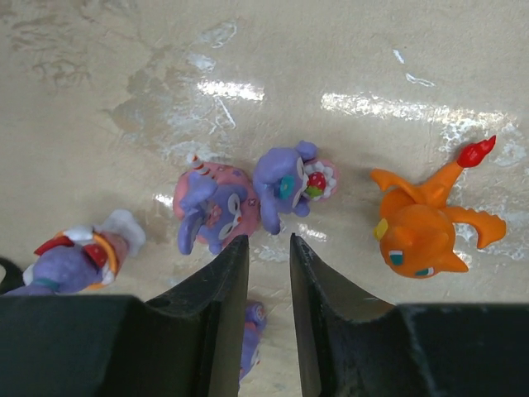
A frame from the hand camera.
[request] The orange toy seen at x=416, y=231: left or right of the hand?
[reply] Right
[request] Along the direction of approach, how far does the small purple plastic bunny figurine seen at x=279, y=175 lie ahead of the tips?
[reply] 1.6 cm
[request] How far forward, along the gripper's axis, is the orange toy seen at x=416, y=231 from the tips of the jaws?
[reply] 0.7 cm
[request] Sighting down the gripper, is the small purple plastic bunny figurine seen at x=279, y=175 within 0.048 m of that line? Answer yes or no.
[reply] Yes
